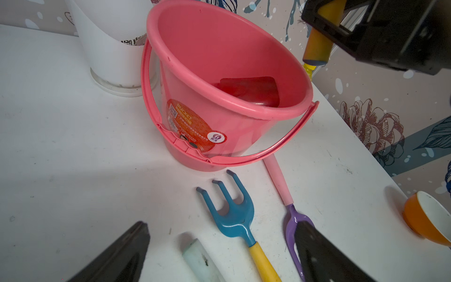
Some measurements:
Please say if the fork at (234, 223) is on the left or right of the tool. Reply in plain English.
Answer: For the fork at (234, 223), it's right.
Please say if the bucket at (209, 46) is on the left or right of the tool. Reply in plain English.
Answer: For the bucket at (209, 46), it's left.
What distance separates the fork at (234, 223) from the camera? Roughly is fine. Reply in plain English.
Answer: Its depth is about 23 cm.
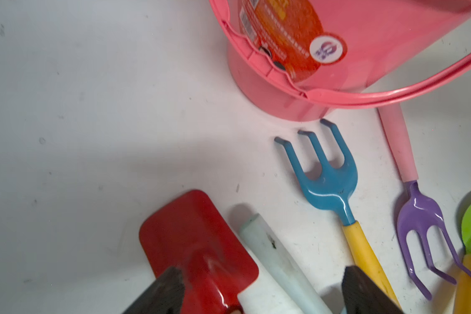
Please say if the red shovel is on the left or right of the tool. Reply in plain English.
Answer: For the red shovel, it's left.
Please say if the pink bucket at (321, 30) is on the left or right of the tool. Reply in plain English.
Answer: For the pink bucket, it's right.
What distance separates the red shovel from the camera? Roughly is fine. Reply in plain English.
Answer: Its depth is about 17 cm.
